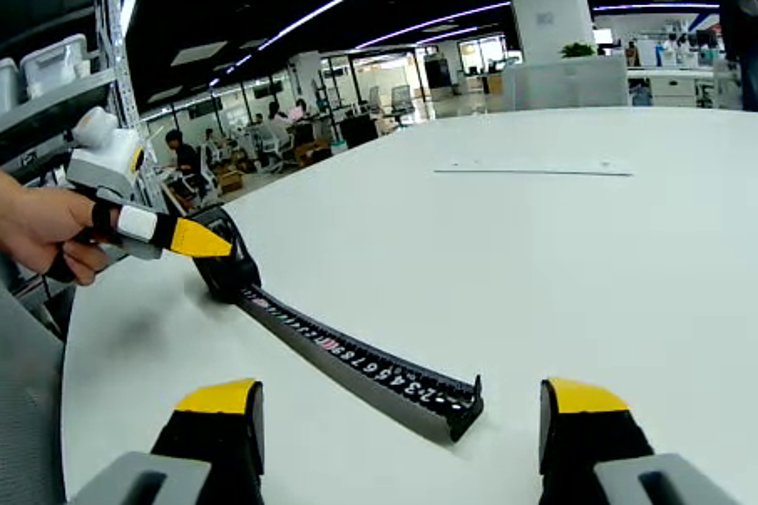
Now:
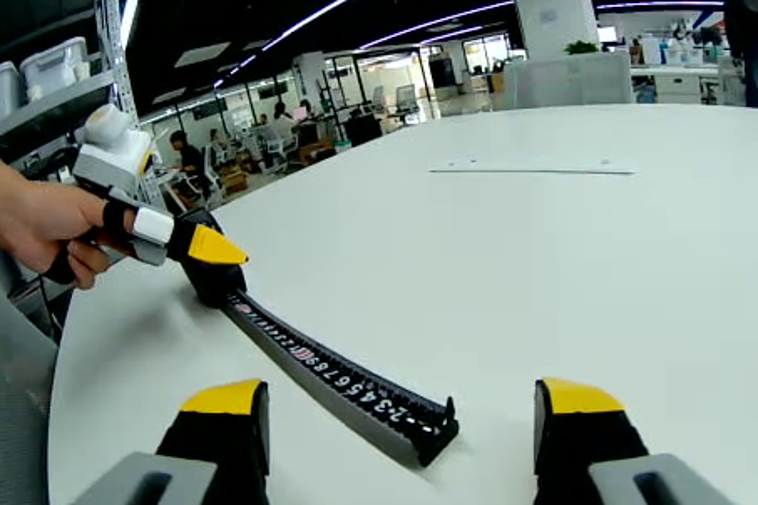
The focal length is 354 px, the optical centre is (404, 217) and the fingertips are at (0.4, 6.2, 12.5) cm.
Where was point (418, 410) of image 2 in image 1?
[447, 390]
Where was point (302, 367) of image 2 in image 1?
[328, 355]
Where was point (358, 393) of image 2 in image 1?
[387, 378]
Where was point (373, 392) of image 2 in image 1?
[402, 376]
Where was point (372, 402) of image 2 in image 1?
[401, 385]
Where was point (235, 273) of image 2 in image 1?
[249, 269]
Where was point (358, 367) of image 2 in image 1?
[385, 353]
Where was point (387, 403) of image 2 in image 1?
[416, 386]
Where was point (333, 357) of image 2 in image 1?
[359, 345]
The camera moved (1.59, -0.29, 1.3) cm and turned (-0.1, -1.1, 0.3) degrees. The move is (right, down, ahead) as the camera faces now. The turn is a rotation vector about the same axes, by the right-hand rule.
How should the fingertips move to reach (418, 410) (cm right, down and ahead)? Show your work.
Match in image 1: (447, 390)
Lens distortion: significant, but it mostly cancels in the depth
Corrected for the turn = (447, 390) rotated by (0.1, 1.1, -0.3) degrees = (455, 389)
Shift in x = 455 − 418 = 37 px
Pixels from centre = 455 − 404 = 51 px
Depth = (focal length × move right − pixels from centre × move ahead) / shift = (354 × 1.59 − 51 × 1.3) / 37 = (562.86 − 66.3) / 37 = 496.56 / 37 = 13.4 cm
Right of the camera ≈ 0.6 cm
Down from the camera ≈ 8.2 cm
From the fingertips = (right, down, depth) − fingertips = (0.6, 8.2, 13.4) − (0.4, 6.2, 12.5) = (0.2, 2.0, 0.9) cm
Between the fingers? no
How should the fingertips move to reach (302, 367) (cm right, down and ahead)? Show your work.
Match in image 1: (328, 355)
Lens distortion: too large to triangulate
Estimated depth ≈ 17.5 cm
Right of the camera ≈ -5.6 cm
Down from the camera ≈ 8.1 cm
From the fingertips = (right, down, depth) − fingertips = (-5.6, 8.1, 17.5) − (0.4, 6.2, 12.5) = (-6.0, 1.9, 5.0) cm
Between the fingers? no
